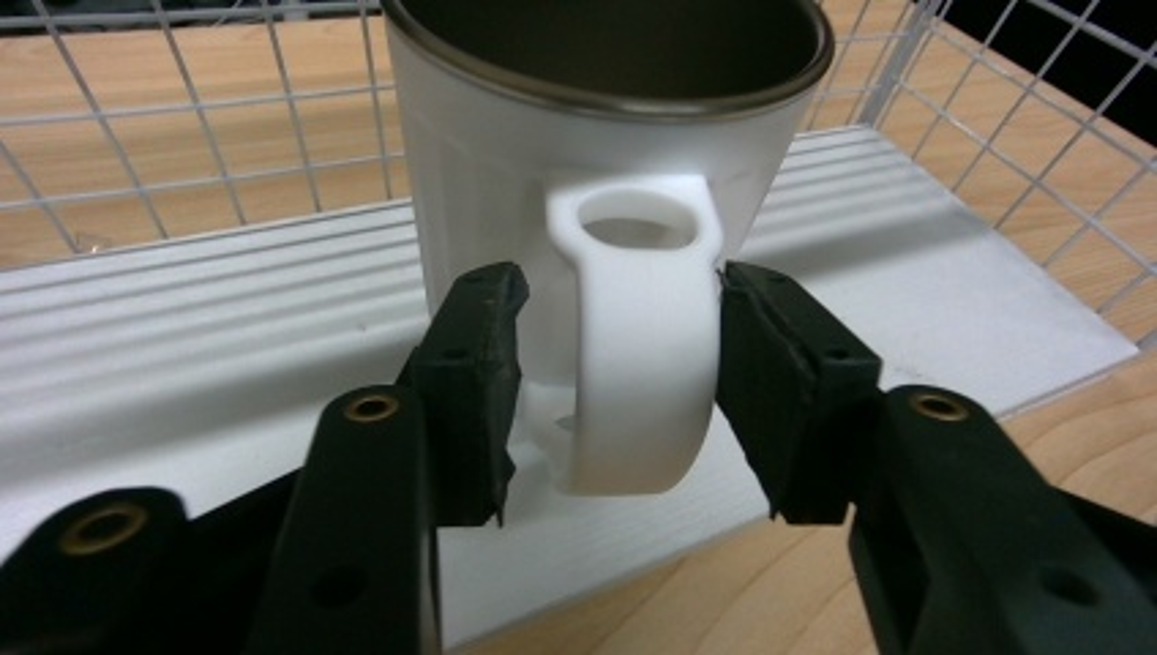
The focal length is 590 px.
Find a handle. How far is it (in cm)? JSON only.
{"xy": [653, 361], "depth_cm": 8.6}
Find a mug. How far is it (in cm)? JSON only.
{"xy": [604, 113], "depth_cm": 8.8}
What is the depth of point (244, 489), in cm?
14.8
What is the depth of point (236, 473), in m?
0.151
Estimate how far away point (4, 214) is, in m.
0.210
